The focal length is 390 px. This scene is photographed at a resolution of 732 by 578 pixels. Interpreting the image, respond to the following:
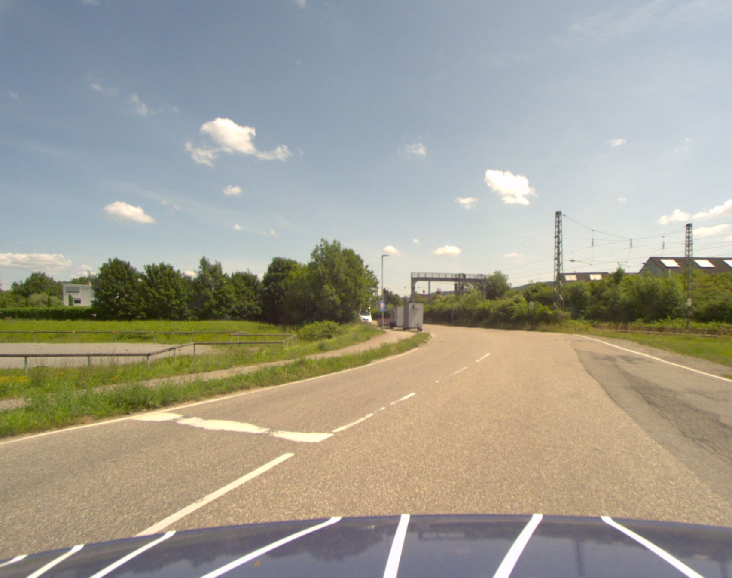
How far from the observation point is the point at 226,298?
60469mm

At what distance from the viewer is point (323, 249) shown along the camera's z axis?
4390 centimetres

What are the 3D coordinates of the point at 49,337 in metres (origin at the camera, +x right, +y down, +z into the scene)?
(-27.79, 4.49, 37.77)

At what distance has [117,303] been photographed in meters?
67.1

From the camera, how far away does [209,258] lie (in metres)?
62.7

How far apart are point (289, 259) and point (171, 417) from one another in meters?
58.5

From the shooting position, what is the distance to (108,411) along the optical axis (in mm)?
6937

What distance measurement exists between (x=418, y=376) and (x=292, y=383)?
3.36 metres

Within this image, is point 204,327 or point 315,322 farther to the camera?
point 315,322

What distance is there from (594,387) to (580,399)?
153cm

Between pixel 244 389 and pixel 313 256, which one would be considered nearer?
pixel 244 389

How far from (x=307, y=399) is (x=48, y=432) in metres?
4.08

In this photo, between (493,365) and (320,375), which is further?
(493,365)

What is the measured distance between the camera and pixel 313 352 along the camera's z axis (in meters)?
19.0

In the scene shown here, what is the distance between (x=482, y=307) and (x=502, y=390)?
3553 centimetres

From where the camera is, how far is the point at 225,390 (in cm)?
885

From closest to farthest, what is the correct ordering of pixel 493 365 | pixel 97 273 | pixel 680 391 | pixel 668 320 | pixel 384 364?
pixel 680 391 < pixel 493 365 < pixel 384 364 < pixel 668 320 < pixel 97 273

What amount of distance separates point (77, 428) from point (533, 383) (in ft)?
29.7

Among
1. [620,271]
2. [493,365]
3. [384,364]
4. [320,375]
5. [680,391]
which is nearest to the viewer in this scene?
[680,391]

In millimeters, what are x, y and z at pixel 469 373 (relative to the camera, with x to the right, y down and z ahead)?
(3103, 2500, 11096)

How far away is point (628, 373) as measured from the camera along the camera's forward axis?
33.7 ft

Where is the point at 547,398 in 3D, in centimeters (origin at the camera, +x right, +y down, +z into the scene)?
(369, 220, 739)

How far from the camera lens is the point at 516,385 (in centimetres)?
902
